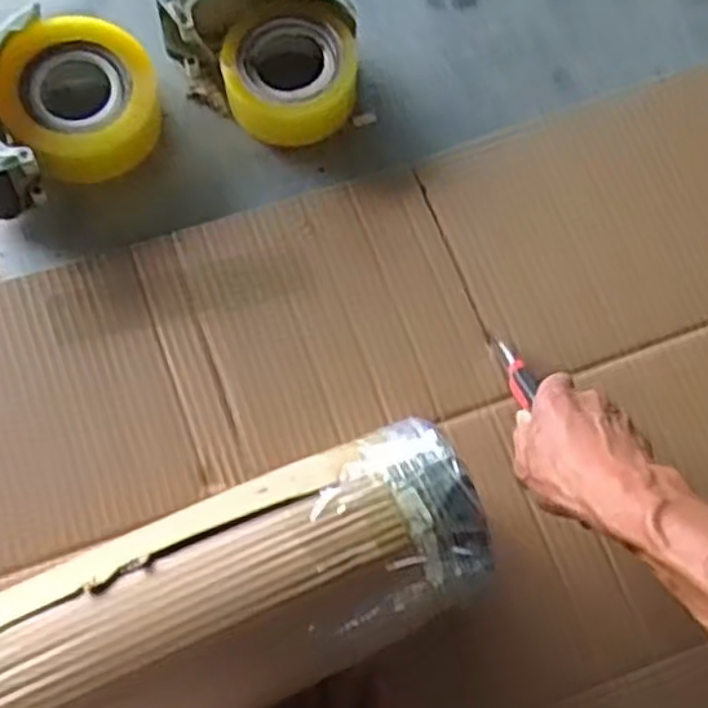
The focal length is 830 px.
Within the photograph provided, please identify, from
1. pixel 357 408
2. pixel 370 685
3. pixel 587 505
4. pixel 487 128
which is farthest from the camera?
pixel 487 128

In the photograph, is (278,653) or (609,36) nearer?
(278,653)

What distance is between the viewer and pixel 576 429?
20.54 inches

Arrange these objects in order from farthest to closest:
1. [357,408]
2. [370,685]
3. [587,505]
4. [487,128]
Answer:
1. [487,128]
2. [357,408]
3. [370,685]
4. [587,505]

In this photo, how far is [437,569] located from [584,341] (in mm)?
253

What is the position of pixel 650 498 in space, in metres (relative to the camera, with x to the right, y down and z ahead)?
(0.160, 0.078, 0.447)

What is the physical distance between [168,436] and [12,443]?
111 millimetres

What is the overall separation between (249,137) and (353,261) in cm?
14.0

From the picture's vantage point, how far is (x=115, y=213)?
0.68m

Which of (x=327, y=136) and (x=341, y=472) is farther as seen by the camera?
(x=327, y=136)

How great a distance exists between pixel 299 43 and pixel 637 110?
29.3 cm

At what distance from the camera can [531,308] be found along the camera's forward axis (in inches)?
26.30

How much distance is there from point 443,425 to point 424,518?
6.17 inches

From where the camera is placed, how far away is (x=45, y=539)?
0.59 meters

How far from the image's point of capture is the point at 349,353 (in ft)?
2.13

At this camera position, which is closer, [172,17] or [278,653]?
[278,653]

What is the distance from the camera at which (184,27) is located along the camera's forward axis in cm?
65.2

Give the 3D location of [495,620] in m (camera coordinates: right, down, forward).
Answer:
(0.104, 0.196, 0.604)

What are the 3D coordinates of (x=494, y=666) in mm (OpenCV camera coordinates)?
(102, 228, 598)

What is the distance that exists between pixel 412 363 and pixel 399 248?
0.10 meters

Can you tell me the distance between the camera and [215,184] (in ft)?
2.27

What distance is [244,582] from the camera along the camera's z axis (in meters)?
0.48

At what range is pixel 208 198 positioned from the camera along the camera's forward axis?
2.262ft
